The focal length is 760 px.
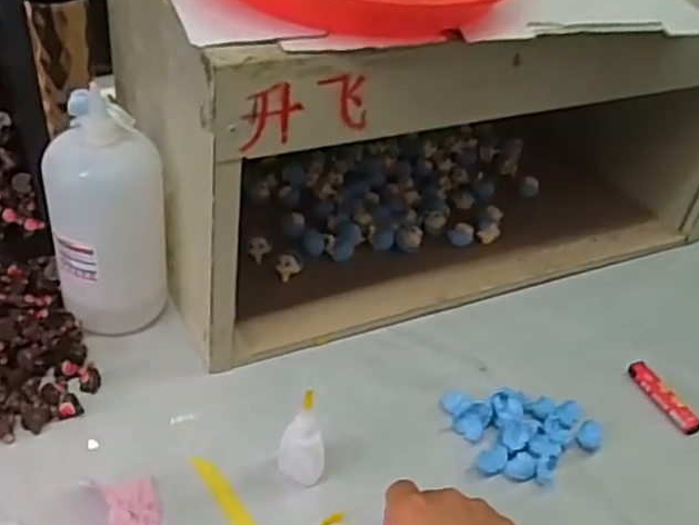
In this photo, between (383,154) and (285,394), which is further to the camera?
(383,154)

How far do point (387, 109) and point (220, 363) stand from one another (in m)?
0.250

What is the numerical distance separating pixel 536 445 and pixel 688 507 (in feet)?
0.395

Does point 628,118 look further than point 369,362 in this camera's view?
Yes

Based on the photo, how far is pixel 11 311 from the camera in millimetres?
614

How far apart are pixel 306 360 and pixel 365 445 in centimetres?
9.6

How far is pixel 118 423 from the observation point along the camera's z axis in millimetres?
584

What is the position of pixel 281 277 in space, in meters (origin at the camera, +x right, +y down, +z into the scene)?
(-0.066, 0.015, 0.730)

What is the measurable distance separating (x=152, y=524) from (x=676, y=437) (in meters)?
0.426

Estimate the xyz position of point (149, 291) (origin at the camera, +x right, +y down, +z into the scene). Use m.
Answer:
(-0.178, 0.026, 0.668)

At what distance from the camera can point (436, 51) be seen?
0.547 m

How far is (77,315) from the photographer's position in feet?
2.124

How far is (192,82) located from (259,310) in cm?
25.2

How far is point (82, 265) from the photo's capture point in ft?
1.994

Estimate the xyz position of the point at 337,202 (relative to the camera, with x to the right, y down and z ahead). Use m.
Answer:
(-0.014, -0.063, 0.812)

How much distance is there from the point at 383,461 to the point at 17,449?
0.918ft

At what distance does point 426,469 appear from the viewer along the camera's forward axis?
23.33 inches

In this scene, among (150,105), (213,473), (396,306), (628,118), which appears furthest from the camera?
(628,118)

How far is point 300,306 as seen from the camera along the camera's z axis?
71.9 centimetres

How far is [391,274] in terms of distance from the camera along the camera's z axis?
0.763 m

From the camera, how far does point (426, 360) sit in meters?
0.672

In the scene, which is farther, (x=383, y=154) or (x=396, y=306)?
(x=383, y=154)

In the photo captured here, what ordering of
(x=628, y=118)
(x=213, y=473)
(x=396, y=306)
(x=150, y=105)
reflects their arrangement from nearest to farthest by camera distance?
1. (x=213, y=473)
2. (x=150, y=105)
3. (x=396, y=306)
4. (x=628, y=118)
